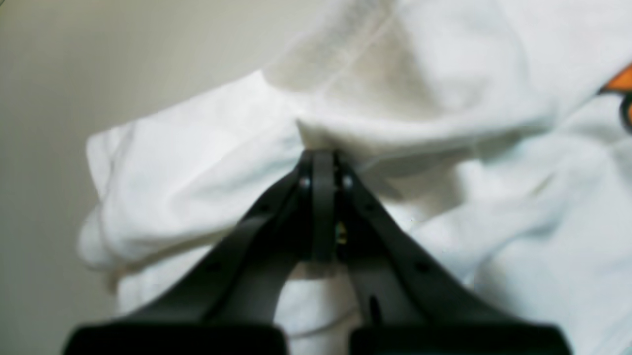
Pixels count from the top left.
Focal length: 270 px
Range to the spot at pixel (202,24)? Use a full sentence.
The range from the camera to the spot at pixel (202,24) is 14.3 cm.

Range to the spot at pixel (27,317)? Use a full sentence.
The range from the camera to the spot at pixel (27,317) is 13.1 cm.

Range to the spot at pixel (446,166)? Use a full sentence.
The range from the camera to the spot at pixel (446,166) is 11.8 cm.

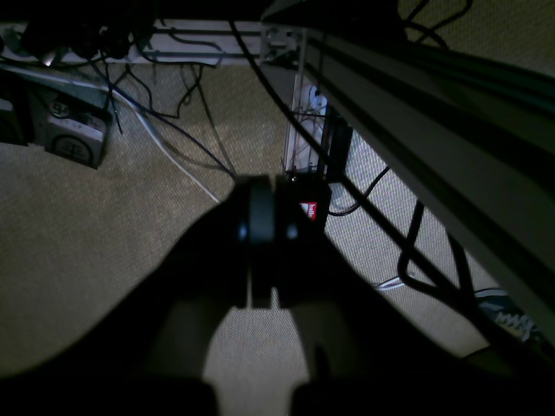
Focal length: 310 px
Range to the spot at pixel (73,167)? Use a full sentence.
The range from the camera to the spot at pixel (73,167) is 52.4 cm.

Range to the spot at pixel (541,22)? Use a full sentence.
The range from the camera to the spot at pixel (541,22) is 49.9 cm.

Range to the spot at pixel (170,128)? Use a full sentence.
The range from the camera to the spot at pixel (170,128) is 51.8 cm.

